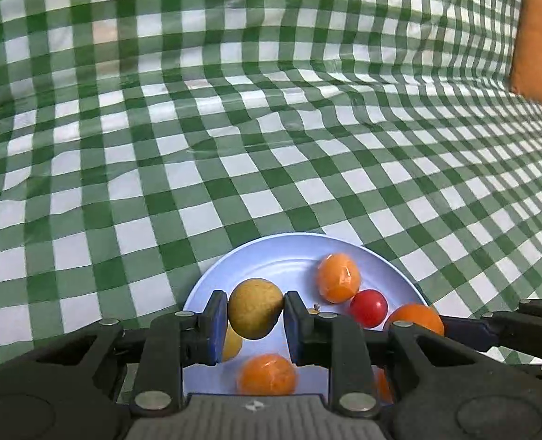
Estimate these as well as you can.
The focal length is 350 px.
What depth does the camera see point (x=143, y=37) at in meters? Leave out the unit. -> 0.402
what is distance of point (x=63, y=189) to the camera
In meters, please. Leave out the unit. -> 0.304
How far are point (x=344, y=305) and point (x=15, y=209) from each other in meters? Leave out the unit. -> 0.319
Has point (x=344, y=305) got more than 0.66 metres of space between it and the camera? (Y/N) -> N.
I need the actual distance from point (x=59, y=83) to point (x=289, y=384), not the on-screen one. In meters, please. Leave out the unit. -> 0.445
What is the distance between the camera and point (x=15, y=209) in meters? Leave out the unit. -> 0.274
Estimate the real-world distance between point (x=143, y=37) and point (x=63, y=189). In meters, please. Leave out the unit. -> 0.241
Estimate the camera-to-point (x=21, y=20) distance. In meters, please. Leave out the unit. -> 0.299
